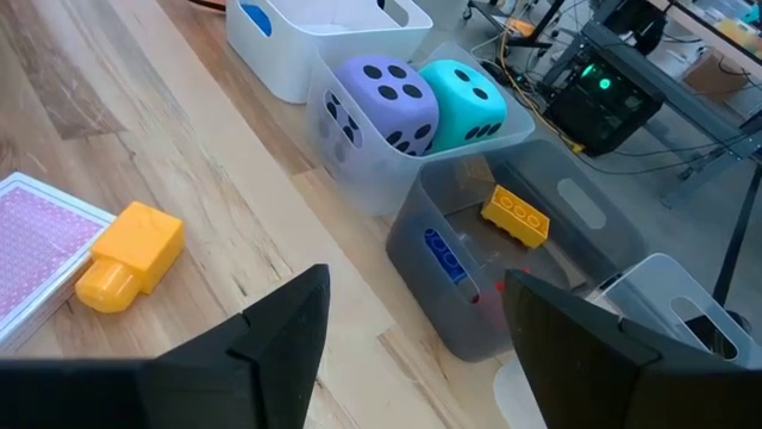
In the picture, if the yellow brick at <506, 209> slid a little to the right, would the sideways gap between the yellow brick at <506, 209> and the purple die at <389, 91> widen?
yes
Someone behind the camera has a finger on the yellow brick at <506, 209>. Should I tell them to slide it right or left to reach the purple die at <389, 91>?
left
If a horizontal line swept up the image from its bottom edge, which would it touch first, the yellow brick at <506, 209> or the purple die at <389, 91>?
the yellow brick
